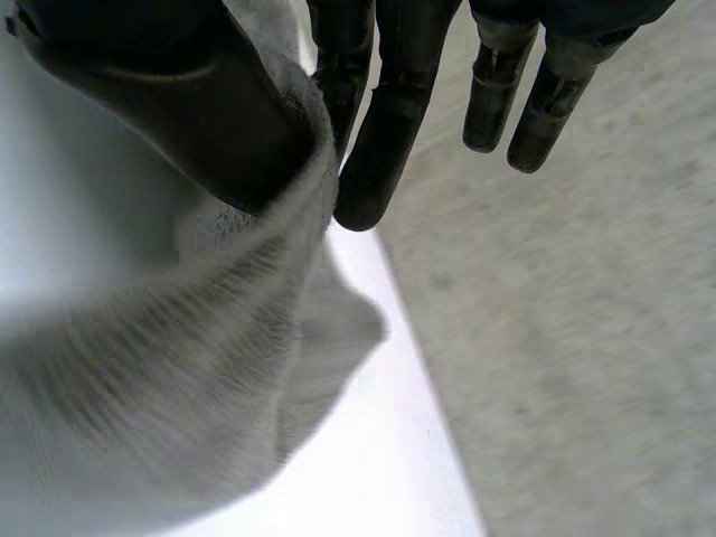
Of the spot at (457, 107) and the spot at (571, 263), the more remote from the camera is the spot at (457, 107).
Of the spot at (512, 251) and the spot at (367, 394), the more remote from the camera is the spot at (512, 251).
From the lens, the spot at (346, 272) is about 560 millimetres away.
In camera coordinates, the spot at (497, 203) has a depth of 628 millimetres.
The photo places the spot at (511, 250) at a depth of 610 millimetres.
